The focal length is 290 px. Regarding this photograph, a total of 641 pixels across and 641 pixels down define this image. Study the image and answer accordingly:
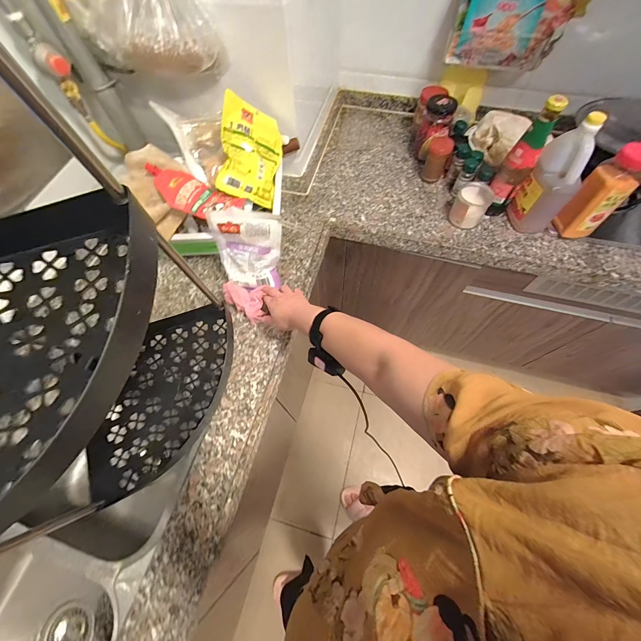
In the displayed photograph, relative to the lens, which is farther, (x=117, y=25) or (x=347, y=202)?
(x=347, y=202)

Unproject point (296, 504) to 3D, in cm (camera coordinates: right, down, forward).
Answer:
(-11.1, 84.7, 130.9)

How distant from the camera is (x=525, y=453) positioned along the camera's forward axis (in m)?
0.186

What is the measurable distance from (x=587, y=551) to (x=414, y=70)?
131.0 cm

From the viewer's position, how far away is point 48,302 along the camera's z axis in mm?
259

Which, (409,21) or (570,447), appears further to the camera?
(409,21)

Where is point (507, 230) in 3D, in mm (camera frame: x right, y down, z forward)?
(521, -250, 793)

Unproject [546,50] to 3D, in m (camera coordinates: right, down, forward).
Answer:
(0.613, -0.734, 0.774)

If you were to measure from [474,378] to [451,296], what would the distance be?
86.8 centimetres

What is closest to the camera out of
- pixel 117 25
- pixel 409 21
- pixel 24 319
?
pixel 24 319

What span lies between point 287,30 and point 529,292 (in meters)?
0.931

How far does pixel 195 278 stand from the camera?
39.4 centimetres

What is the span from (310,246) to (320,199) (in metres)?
0.189

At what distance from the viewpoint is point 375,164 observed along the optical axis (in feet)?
3.108

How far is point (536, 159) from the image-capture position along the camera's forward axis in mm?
683

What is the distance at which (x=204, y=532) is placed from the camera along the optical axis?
1.622 ft

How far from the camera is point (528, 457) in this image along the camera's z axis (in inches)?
7.28

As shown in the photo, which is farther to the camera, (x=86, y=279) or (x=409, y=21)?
(x=409, y=21)

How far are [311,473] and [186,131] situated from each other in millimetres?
1382

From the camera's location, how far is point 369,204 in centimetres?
85.1

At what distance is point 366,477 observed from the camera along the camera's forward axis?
1324 millimetres

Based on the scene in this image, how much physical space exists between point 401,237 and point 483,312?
1.853 ft

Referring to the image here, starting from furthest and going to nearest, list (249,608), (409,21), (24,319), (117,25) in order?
(249,608)
(409,21)
(117,25)
(24,319)
